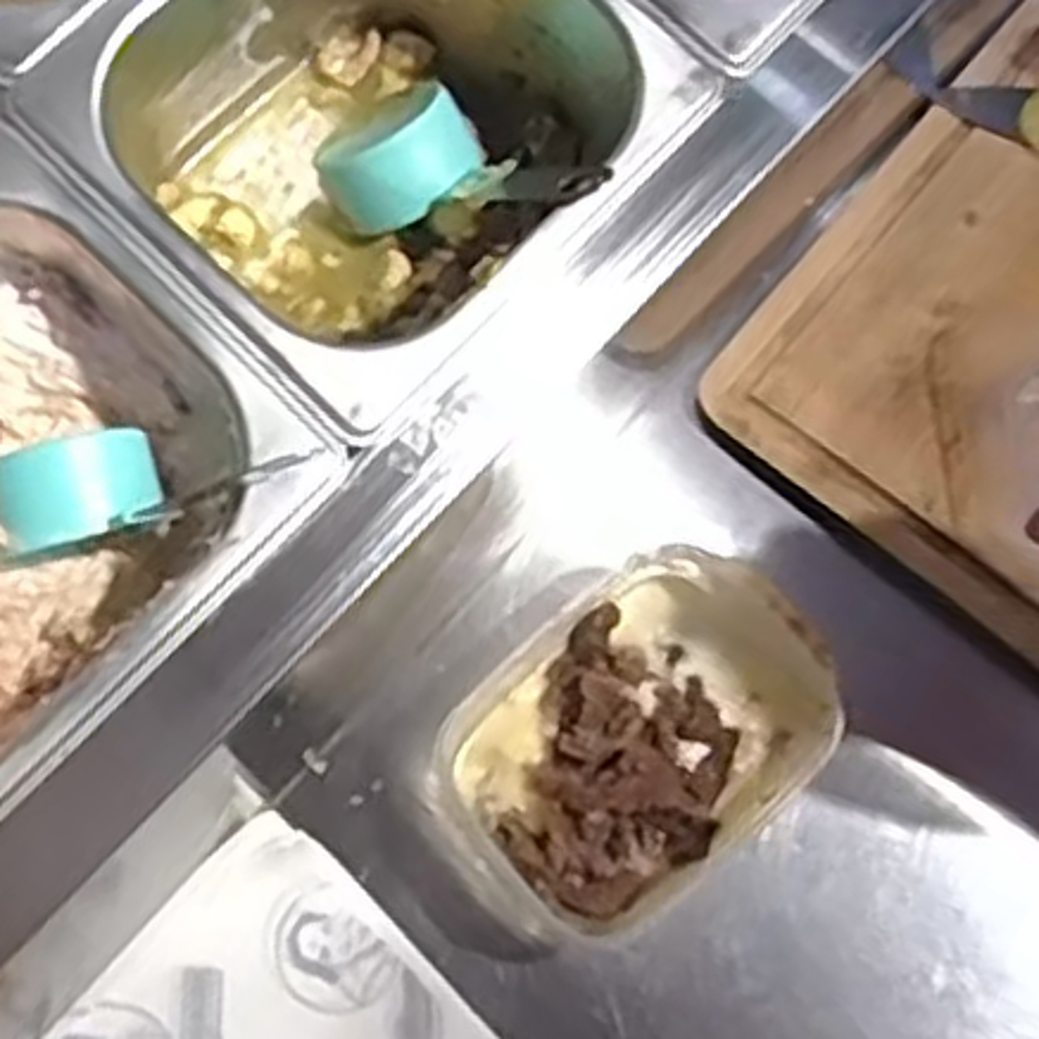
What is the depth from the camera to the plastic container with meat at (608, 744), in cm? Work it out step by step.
Opposite edges: (461, 877), (796, 614)
True size parallel to the image plane ≈ 15.0 cm
Apparent size = sqrt((796 - 461)^2 + (877 - 614)^2) = 426 px
Focal length ≈ 1440 px
Distance = focal length * true size / apparent size = 1440 * 15.0 / 426 = 50.7 cm
